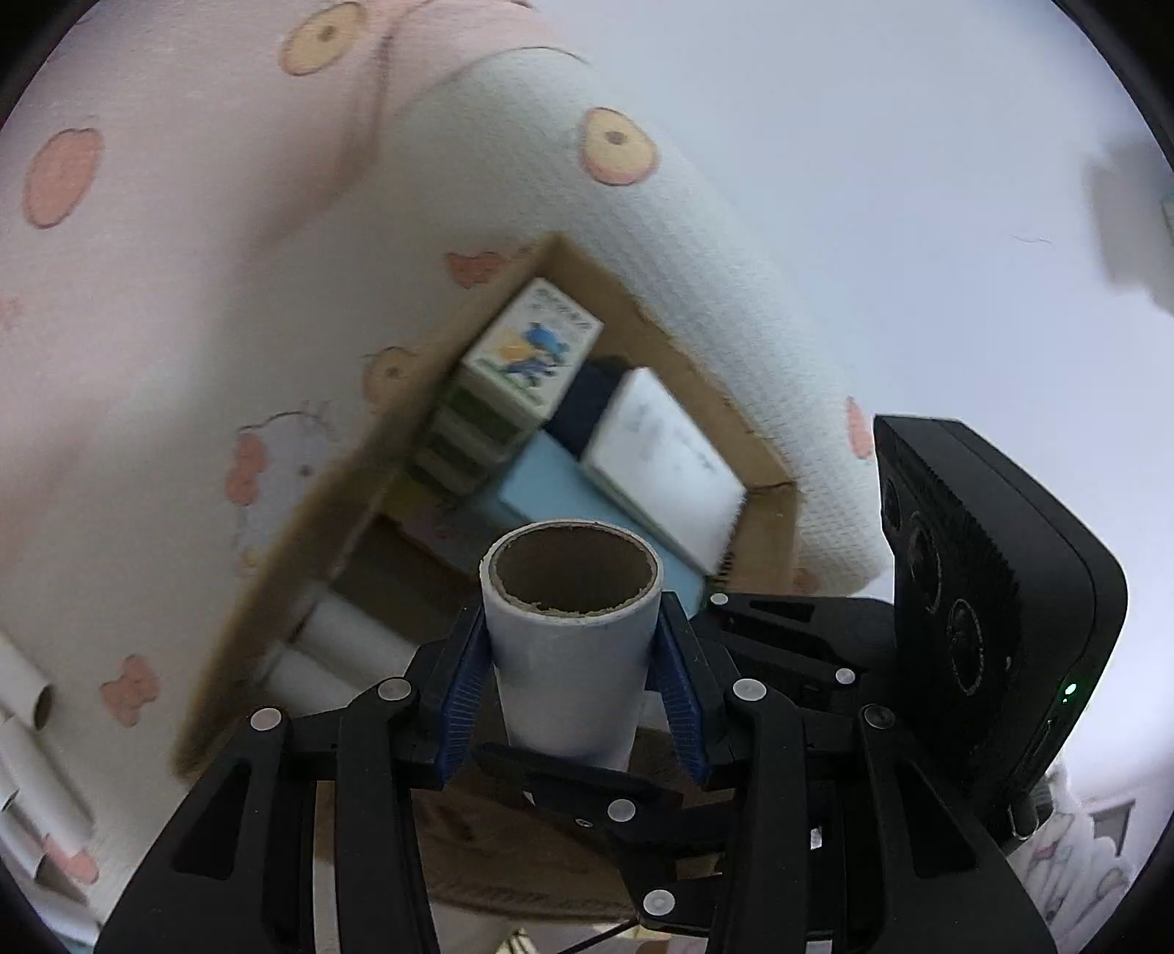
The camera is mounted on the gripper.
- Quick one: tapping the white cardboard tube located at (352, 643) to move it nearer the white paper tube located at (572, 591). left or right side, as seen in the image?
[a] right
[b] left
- [b]
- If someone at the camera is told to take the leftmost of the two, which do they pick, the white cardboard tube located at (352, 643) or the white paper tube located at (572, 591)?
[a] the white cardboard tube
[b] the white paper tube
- [a]
